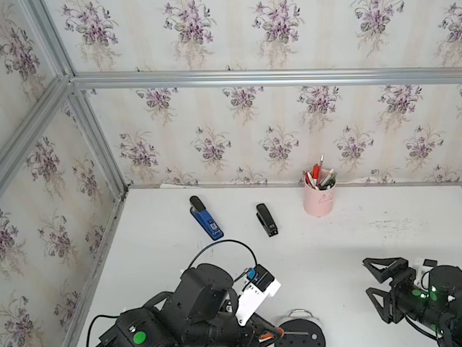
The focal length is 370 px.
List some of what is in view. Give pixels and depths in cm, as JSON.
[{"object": "pink pen cup", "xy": [319, 195], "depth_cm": 108.5}, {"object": "red pen in cup", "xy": [316, 168], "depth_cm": 109.1}, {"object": "blue black stapler", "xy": [209, 224], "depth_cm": 108.2}]
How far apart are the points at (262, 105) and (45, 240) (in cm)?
65.6
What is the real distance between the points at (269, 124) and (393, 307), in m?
0.655
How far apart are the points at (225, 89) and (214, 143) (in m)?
0.186
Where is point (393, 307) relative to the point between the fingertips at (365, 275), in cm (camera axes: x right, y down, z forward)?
3.5, 5.0, -8.1
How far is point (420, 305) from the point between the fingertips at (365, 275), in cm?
14.7
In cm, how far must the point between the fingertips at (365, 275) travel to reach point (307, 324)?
20.2
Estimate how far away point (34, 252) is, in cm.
87.1
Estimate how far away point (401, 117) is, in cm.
109.9
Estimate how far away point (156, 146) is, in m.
1.145
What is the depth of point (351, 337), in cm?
91.1
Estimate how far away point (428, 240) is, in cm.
110.7
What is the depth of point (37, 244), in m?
0.873
